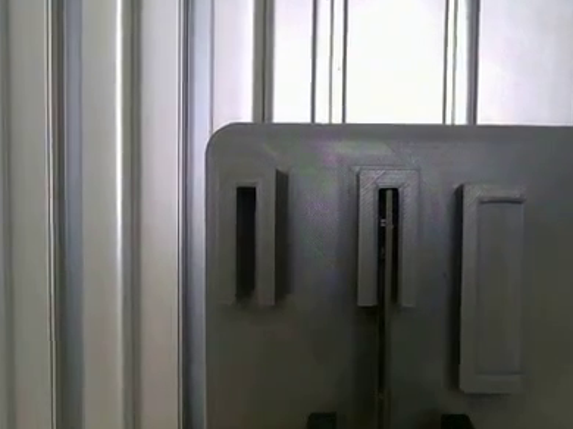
(1) Looking at the picture, what's the actual width of the similar slotted block at (254, 240) (cm)?
Solution: ~1.7cm.
(2) Tell me the actual length of the similar slotted block at (254, 240). Answer in cm.
Solution: ~3.3cm.
(3) Estimate the distance that separates the similar slotted block at (254, 240) and the slotted grey block at (387, 240). Answer in cm.
Solution: ~3.4cm.
